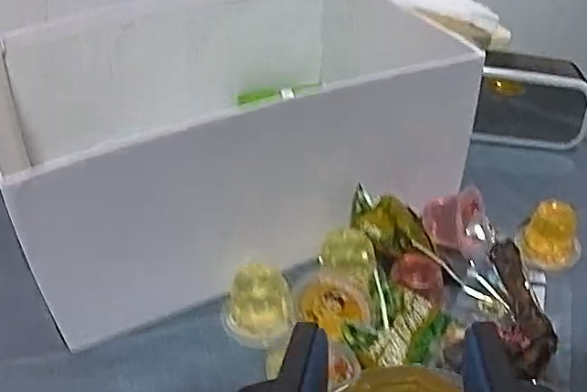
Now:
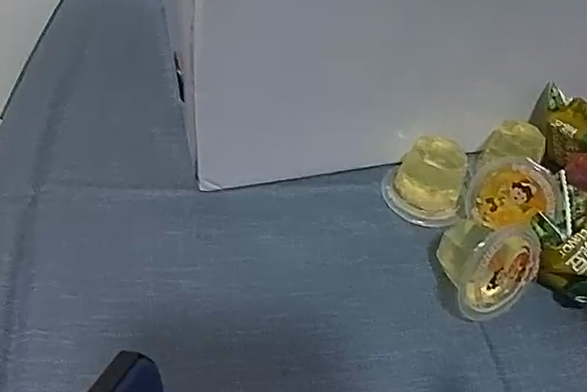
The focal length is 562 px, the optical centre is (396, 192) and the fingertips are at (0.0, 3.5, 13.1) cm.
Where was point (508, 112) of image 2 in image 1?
[330, 220]
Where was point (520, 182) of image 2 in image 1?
[331, 293]
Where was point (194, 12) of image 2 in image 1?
[11, 216]
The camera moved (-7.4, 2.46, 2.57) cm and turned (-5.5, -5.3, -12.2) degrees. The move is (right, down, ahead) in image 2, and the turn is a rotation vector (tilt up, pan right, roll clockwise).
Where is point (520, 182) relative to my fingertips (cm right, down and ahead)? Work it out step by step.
Same point in image 1: (331, 293)
Lens distortion: small
With the camera's turn undone = (331, 293) rotated by (5.5, 5.3, 12.2) degrees = (370, 228)
Disparity in x = 370 - 520 = -150 px
Pixels from centre = 370 - 396 = -26 px
Depth = (focal length × move right - pixels from centre × move ahead) / disparity = (562 × (-7.4) - (-26) × 2.57) / (-150) = (-4158.8 - (-66.82)) / (-150) = -4091.98 / (-150) = 27.3 cm
Right of the camera = (x - centre x) × depth / focal length = (520 - 396) × 27.3 / 562 = 6.0 cm
Down from the camera = (y - centre y) × depth / focal length = (182 - 192) × 27.3 / 562 = -0.5 cm
Offset = (right, down, depth) - fingertips = (6.0, -0.5, 27.3) - (0.0, 3.5, 13.1) = (6.0, -4.0, 14.2) cm
Between the fingers? no
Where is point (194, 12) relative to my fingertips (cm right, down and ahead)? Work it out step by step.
Same point in image 1: (11, 216)
Lens distortion: too large to triangulate
Estimated depth ≈ 19.6 cm
Right of the camera ≈ -7.7 cm
Down from the camera ≈ -6.8 cm
Offset = (right, down, depth) - fingertips = (-7.7, -6.8, 19.6) - (0.0, 3.5, 13.1) = (-7.7, -10.3, 6.5) cm
Between the fingers? no
